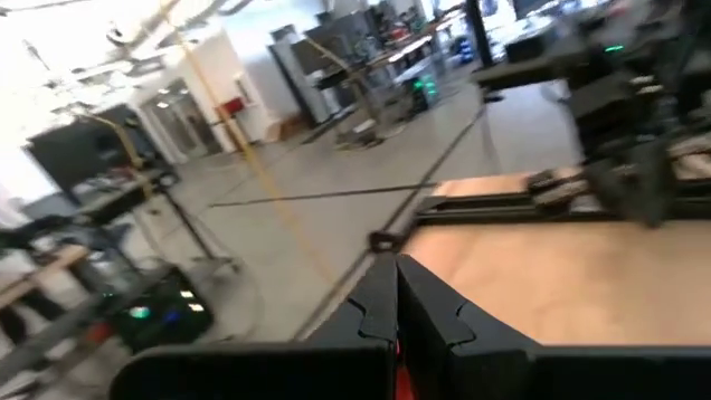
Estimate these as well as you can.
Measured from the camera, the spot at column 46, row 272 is 2.02 metres away.
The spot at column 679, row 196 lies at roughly 0.49 metres from the camera.
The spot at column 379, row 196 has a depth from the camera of 3.16 metres.
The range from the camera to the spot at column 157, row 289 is 2.24 metres.
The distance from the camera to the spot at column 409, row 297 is 0.08 metres.
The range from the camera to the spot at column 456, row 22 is 5.50 metres.
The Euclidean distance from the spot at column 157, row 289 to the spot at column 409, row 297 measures 2.54 metres.
